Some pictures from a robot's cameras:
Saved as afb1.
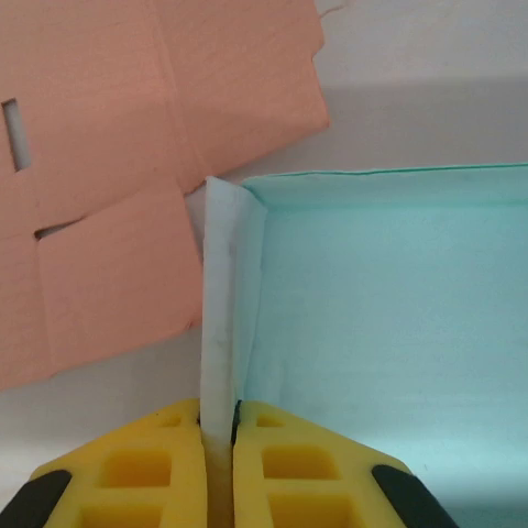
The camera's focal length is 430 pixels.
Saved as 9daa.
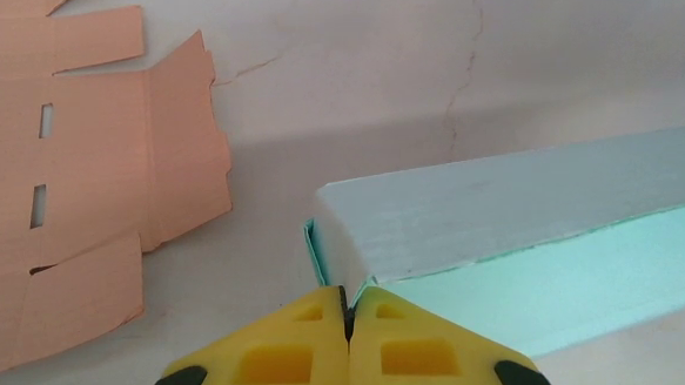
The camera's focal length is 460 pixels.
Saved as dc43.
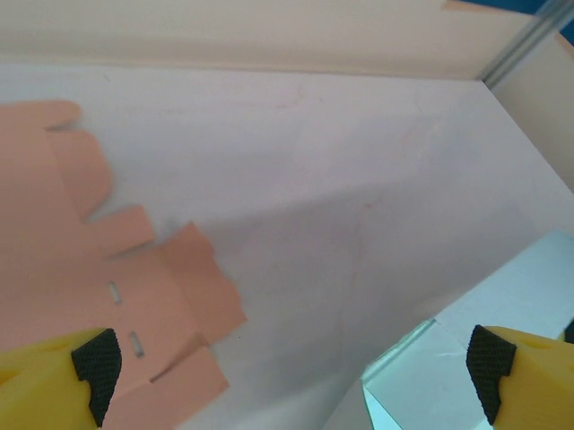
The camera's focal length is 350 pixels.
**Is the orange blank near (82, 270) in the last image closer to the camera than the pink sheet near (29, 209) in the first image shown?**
No

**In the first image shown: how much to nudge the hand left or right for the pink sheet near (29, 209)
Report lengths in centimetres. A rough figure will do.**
5 centimetres to the left

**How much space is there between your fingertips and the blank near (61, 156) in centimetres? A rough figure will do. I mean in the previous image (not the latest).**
Around 17 centimetres

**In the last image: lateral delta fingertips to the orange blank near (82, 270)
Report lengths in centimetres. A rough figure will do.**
16 centimetres to the left

